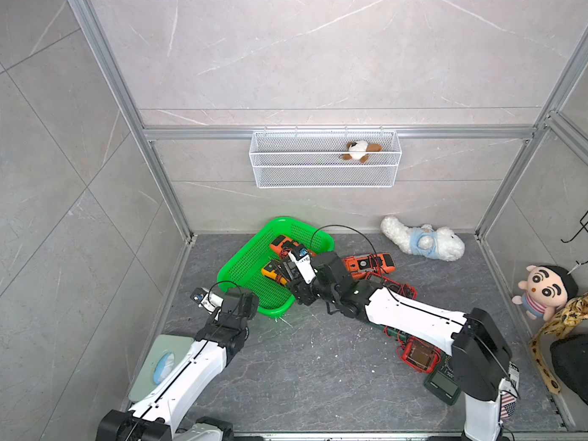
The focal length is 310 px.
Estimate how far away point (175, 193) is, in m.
1.123
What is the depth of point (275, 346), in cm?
92.9
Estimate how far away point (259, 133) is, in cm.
91.3
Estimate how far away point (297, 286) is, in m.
0.754
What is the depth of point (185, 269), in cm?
113.7
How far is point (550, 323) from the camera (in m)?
0.841
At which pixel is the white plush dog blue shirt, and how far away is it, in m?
(426, 241), 1.032 m
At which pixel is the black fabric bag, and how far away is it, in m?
(582, 358), 0.693 m
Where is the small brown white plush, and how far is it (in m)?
(357, 150), 0.883 m
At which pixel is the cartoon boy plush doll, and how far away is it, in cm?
(545, 287), 82.8 cm
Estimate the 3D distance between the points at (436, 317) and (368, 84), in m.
0.653
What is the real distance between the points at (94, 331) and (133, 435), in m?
0.452
